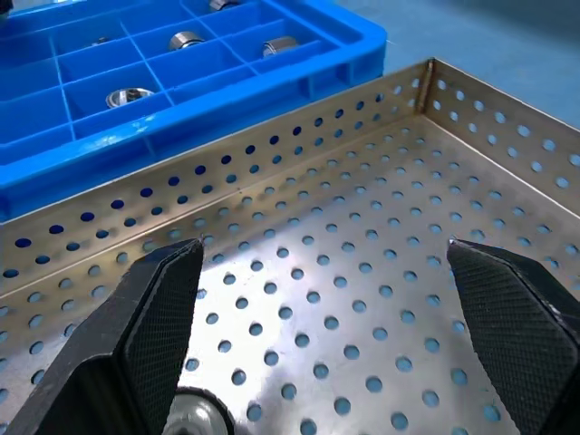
1. i need the depth for the surface at (32, 321)
(a) 295 millimetres (b) 167 millimetres
b
2. i need the depth for the surface at (520, 229)
(a) 106 millimetres (b) 181 millimetres (c) 307 millimetres (d) 62 millimetres
b
3. i need the depth for the surface at (97, 278)
(a) 1524 millimetres (b) 744 millimetres (c) 363 millimetres (d) 177 millimetres
d
4. i need the depth for the surface at (399, 339)
(a) 235 millimetres (b) 149 millimetres
b
5. i need the depth for the surface at (304, 403)
(a) 252 millimetres (b) 466 millimetres (c) 73 millimetres (d) 136 millimetres
d
6. i need the depth for the surface at (438, 231)
(a) 184 millimetres (b) 92 millimetres (c) 367 millimetres
a
